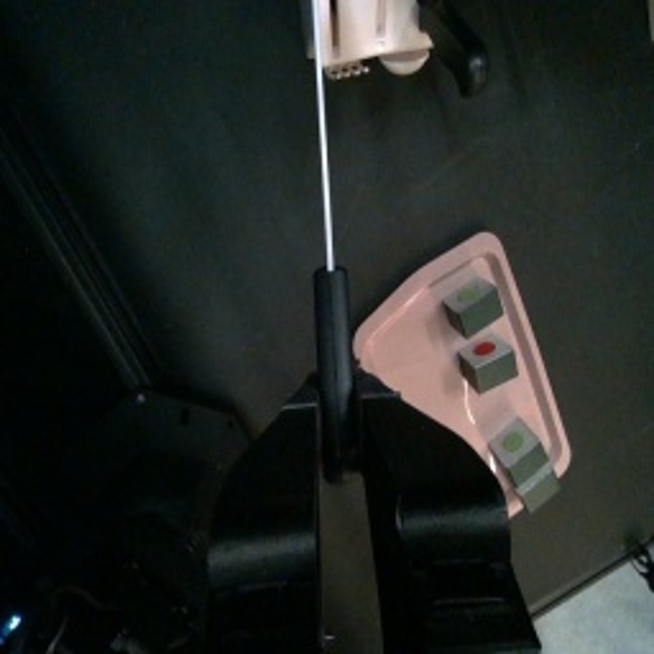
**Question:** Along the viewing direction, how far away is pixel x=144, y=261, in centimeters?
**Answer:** 33.5 cm

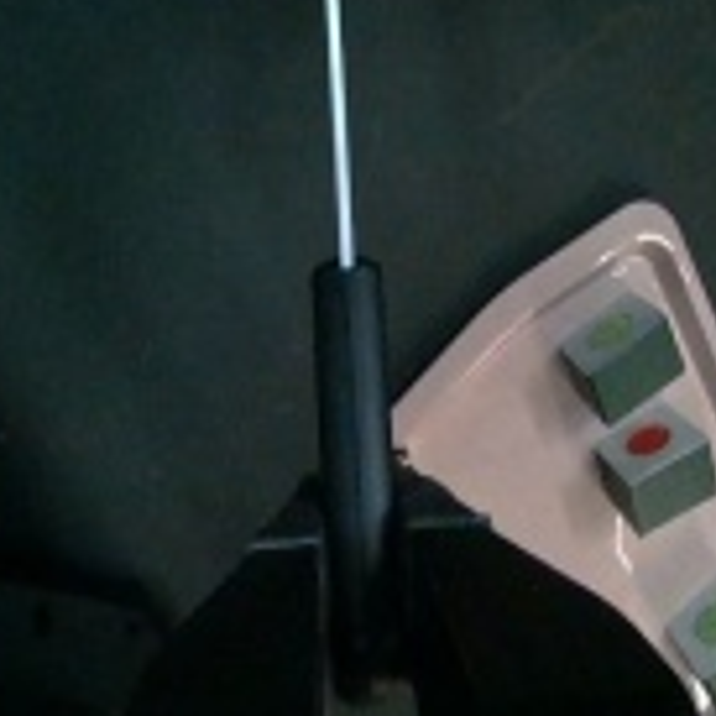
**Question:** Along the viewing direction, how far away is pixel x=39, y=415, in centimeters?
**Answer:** 34.6 cm

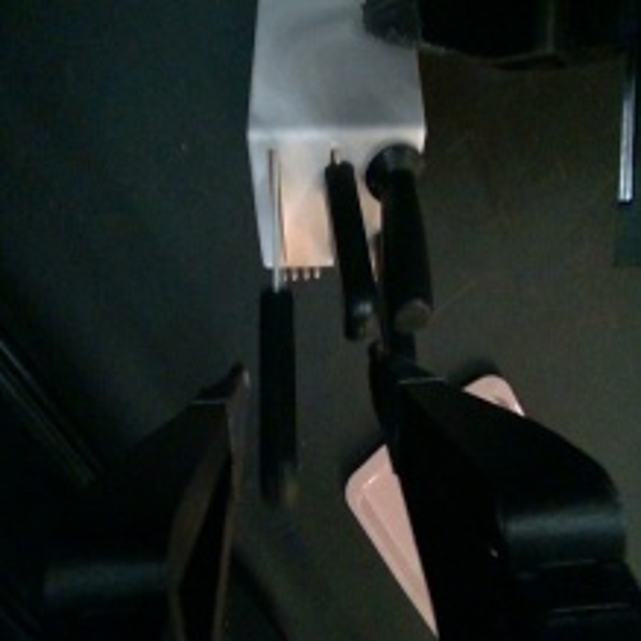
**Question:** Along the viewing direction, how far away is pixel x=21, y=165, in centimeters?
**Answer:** 30.5 cm

